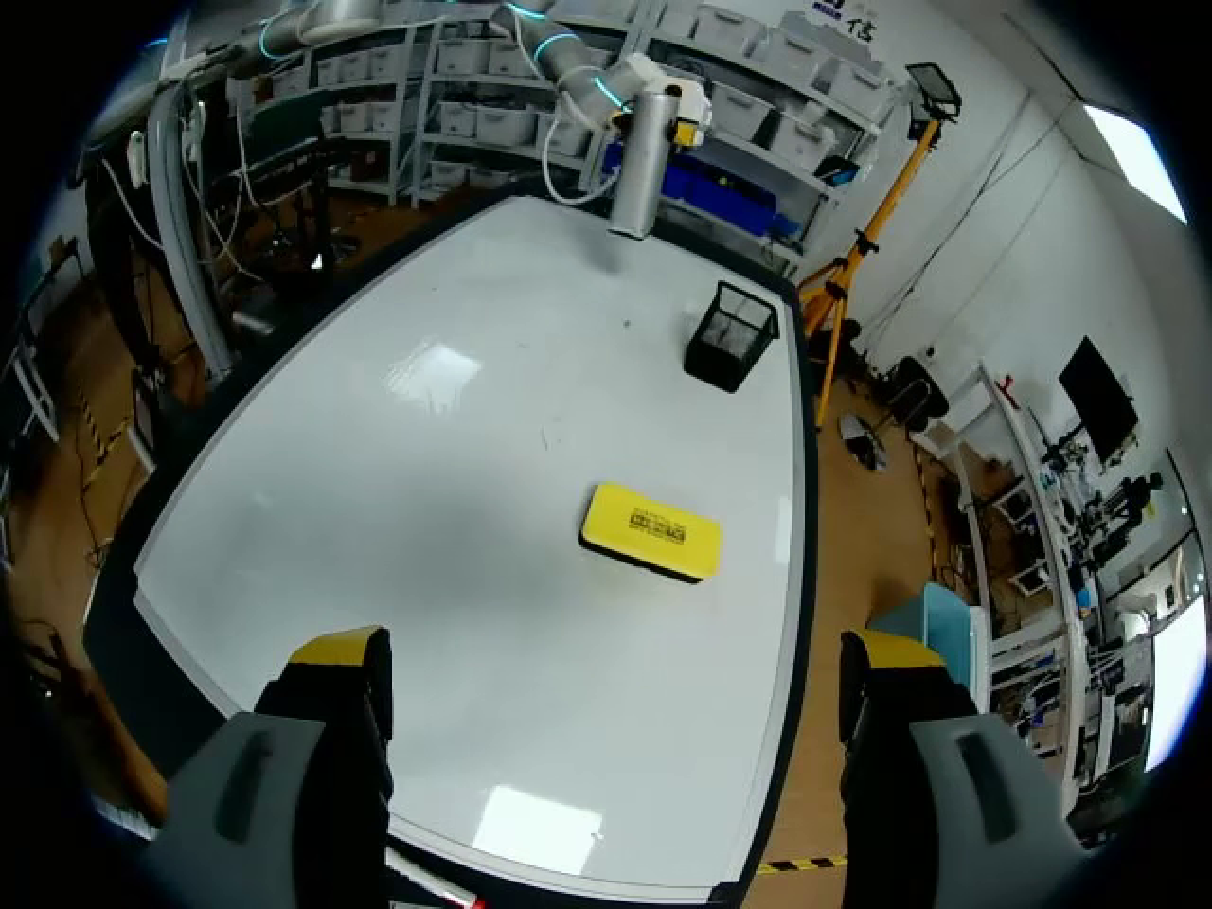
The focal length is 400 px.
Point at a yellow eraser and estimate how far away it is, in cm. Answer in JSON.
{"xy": [633, 529], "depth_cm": 30.1}
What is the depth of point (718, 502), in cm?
36.9
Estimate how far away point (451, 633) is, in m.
0.24
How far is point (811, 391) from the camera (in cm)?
53.2
